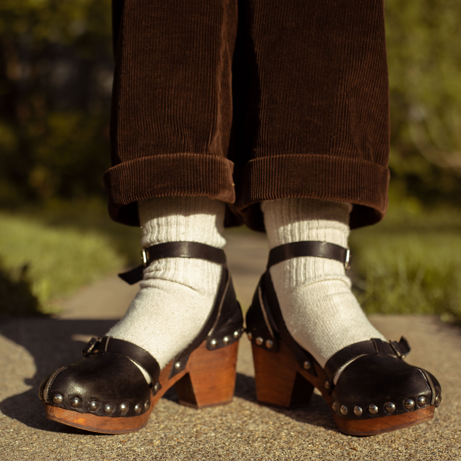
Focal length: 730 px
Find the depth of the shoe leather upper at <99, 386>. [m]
The camera is 0.635 metres from the shoe leather upper at <99, 386>.

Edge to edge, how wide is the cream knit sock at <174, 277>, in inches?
About 2.9 inches across.

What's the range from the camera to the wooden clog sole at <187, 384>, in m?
It's about 0.723 metres away.

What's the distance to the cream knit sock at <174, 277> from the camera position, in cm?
It's about 72.0 centimetres away.

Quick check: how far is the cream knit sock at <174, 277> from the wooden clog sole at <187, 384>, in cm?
It's about 10.7 centimetres.

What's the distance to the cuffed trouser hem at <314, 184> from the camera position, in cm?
Its depth is about 67.0 centimetres.

